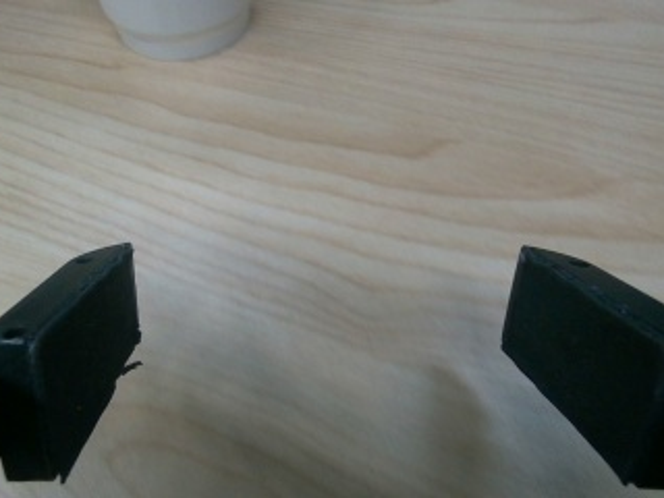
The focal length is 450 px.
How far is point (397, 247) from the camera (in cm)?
13.4
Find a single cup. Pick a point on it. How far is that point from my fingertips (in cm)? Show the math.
Where the fingertips would meet: pixel (310, 275), depth ≈ 11.2 cm
Single cup: pixel (173, 23), depth ≈ 17.7 cm
Ahead = object depth - fingertip depth = 17.7 - 11.2 = 6.5 cm
Right of the fingertips ≈ -4.9 cm
Down from the fingertips ≈ -9.5 cm
Total distance = √(ahead² + right² + down²) = √(6.5² + (-4.9)² + (-9.5)²) = 12.5 cm
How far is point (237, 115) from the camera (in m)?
0.169
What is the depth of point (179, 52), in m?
0.187
